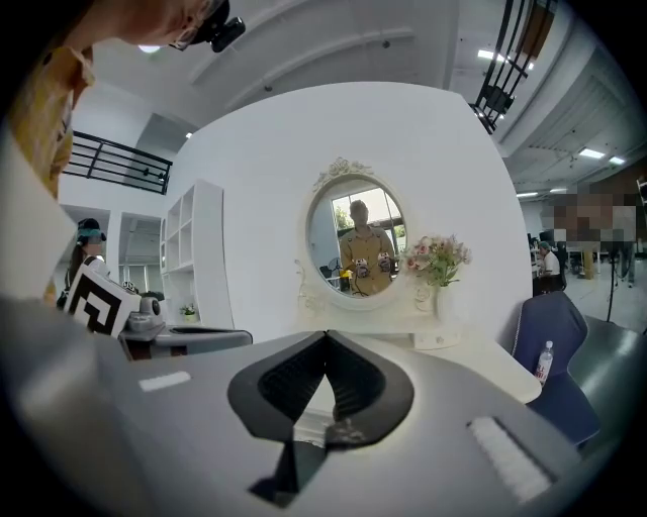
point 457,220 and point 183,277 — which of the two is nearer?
point 457,220

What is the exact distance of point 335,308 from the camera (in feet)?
2.25

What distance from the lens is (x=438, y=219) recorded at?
1.749ft

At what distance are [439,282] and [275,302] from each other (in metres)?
0.80

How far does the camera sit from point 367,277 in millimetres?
650

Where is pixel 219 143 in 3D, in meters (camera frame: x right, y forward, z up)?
(-1.103, 1.191, 1.179)

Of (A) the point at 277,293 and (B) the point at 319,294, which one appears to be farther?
(A) the point at 277,293

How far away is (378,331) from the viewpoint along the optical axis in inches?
19.82

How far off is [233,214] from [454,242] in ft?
4.22

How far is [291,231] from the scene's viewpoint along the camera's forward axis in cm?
78.3

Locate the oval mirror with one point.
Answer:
(355, 242)

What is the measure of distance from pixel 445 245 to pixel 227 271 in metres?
1.29

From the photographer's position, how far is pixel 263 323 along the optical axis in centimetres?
87.5

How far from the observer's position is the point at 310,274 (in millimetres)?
724

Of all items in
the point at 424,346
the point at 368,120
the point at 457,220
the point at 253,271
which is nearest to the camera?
the point at 424,346

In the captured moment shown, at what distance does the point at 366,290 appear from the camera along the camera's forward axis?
649mm

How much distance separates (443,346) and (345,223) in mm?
633

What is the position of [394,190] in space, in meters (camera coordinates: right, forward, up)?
(0.293, 0.580, 0.278)
